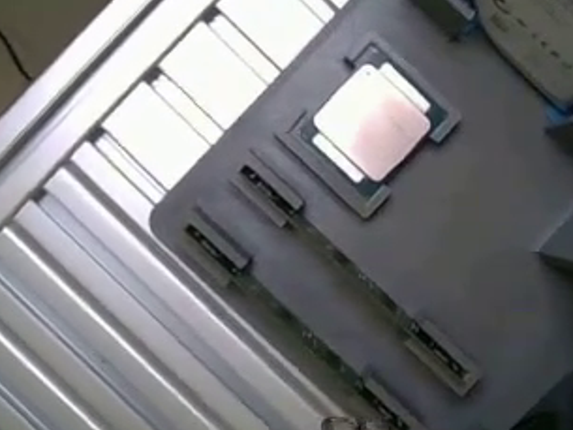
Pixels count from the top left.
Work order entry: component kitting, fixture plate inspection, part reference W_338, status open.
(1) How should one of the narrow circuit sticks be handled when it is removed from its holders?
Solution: Hold it gently by its edges and avoid touching the contacts.
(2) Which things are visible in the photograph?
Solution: A processor-like chip, two narrow circuit sticks, a dark fixture plate and ribbed metal profiles.
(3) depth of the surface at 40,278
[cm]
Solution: 36 cm
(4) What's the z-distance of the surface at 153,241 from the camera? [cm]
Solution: 36 cm
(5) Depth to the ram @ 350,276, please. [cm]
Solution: 35 cm
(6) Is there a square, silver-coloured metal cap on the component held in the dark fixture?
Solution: Yes, there is.
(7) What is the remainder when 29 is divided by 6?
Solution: The remainder when 29 is divided by 6 is 5.
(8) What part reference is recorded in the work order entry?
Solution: The recorded part reference is W_338.
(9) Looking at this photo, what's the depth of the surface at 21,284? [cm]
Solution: 36 cm
